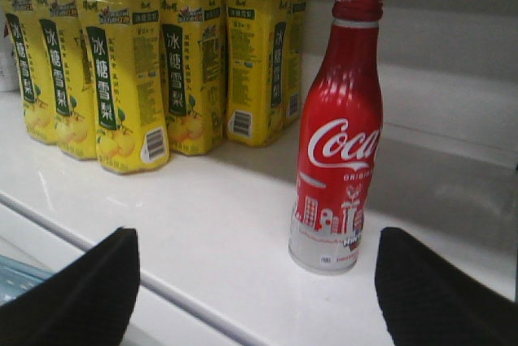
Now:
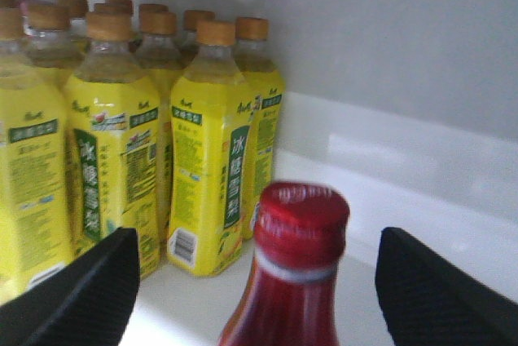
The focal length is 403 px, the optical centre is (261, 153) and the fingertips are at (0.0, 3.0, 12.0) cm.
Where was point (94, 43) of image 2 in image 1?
out of view
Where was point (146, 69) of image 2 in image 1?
out of view
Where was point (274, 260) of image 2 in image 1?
[346, 15]
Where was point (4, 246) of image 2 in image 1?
[129, 106]
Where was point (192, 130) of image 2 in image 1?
[246, 24]
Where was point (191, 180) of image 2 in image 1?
[245, 68]
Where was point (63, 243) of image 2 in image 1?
[162, 111]
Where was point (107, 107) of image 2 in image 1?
[189, 2]
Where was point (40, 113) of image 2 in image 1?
[148, 3]
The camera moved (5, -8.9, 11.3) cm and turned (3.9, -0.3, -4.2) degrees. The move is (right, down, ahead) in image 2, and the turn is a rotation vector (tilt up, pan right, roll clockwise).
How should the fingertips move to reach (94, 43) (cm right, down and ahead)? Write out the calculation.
In image 1: out of view, so can't triangulate
Depth ≈ 29.1 cm
Right of the camera = (x − centre x) × depth ÷ focal length = (94 − 261) × 29.1 ÷ 403 = -12.1 cm
Down from the camera = (y − centre y) × depth ÷ focal length = (43 − 153) × 29.1 ÷ 403 = -7.9 cm
Offset = (right, down, depth) − fingertips = (-12.1, -7.9, 29.1) − (0.0, 3.0, 12.0) = (-12.1, -10.9, 17.1) cm
Is that point where the fingertips would close? no
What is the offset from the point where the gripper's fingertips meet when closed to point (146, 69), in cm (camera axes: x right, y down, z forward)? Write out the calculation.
In image 1: out of view, so can't triangulate
Depth ≈ 33.6 cm
Right of the camera = (x − centre x) × depth ÷ focal length = (146 − 261) × 33.6 ÷ 403 = -9.6 cm
Down from the camera = (y − centre y) × depth ÷ focal length = (69 − 153) × 33.6 ÷ 403 = -7.0 cm
Offset = (right, down, depth) − fingertips = (-9.6, -7.0, 33.6) − (0.0, 3.0, 12.0) = (-9.6, -10.0, 21.6) cm
Is that point where the fingertips would close? no
